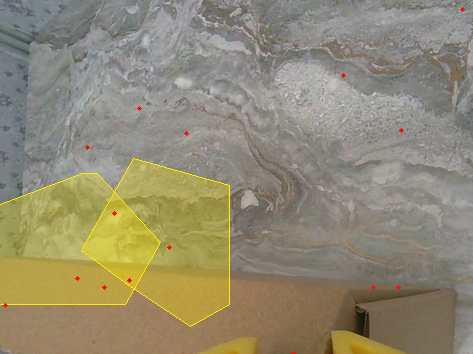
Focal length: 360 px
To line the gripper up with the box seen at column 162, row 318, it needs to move 47mm to the left.
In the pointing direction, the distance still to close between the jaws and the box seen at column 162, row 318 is 31mm.
